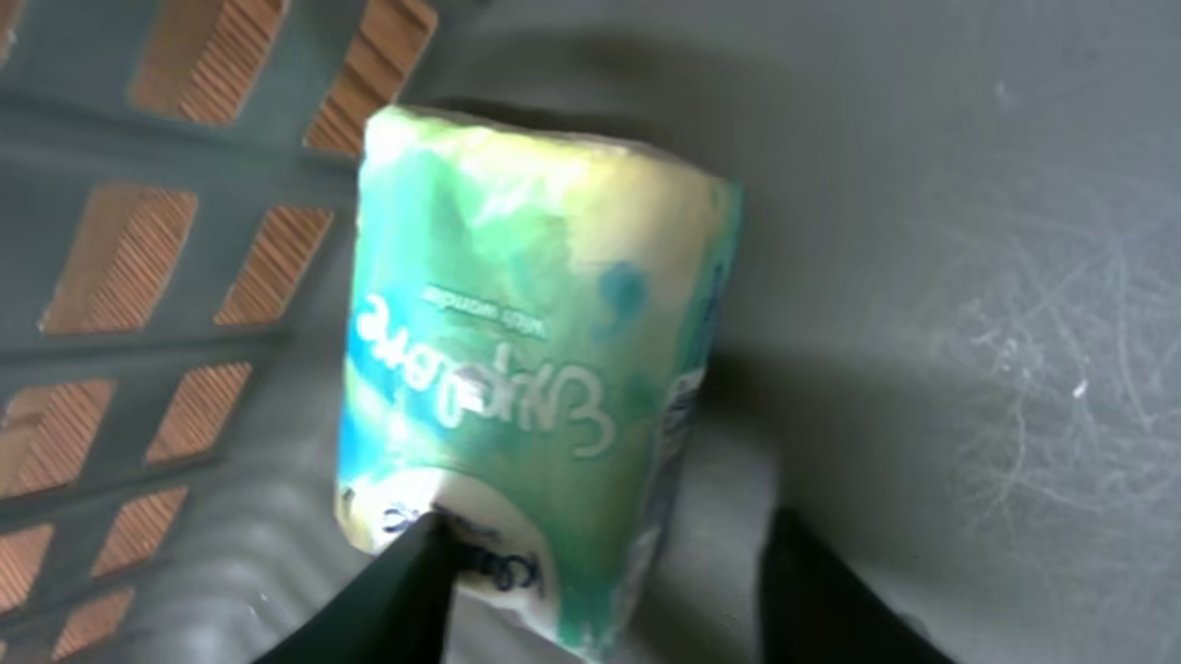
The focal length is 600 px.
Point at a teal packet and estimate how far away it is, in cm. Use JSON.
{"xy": [547, 238], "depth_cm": 7.5}
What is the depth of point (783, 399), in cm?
9.6
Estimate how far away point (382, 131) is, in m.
0.082
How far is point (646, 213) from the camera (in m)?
0.073
